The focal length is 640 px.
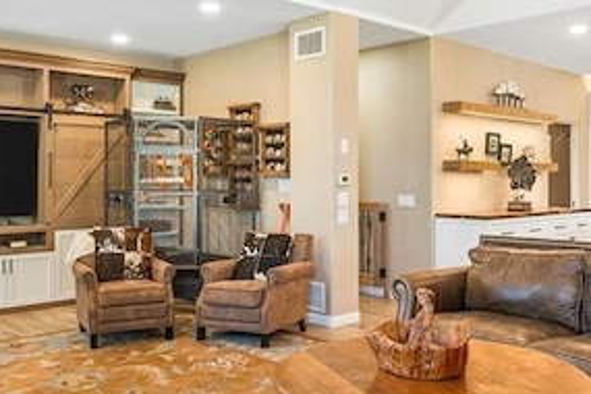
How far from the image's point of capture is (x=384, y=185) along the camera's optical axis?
707cm

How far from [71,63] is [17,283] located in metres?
2.33

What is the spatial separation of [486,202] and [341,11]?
309 centimetres

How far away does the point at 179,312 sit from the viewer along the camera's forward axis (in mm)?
6285

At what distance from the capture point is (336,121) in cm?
563

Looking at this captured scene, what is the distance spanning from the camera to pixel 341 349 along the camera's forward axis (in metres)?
2.75

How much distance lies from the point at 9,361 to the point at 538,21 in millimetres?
5334

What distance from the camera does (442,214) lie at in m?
6.53

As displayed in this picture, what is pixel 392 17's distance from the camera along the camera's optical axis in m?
6.07

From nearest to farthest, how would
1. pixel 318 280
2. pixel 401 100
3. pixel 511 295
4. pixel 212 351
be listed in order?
pixel 511 295, pixel 212 351, pixel 318 280, pixel 401 100

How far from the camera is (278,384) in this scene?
2.34 metres

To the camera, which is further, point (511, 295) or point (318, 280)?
point (318, 280)

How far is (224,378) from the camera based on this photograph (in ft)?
13.8

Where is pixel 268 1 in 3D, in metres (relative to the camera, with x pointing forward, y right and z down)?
(5.40, -0.22, -1.66)

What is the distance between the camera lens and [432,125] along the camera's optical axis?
21.6ft

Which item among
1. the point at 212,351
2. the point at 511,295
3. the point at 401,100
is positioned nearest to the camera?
the point at 511,295

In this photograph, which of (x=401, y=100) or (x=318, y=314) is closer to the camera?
(x=318, y=314)

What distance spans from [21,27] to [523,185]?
18.9ft

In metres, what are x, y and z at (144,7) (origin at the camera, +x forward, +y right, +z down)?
(5.67, -1.32, -1.67)

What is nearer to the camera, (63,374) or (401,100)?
(63,374)

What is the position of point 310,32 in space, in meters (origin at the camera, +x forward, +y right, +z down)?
(5.85, 0.15, -1.52)

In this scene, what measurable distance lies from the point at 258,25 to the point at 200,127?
1206mm

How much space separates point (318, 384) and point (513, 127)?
632cm
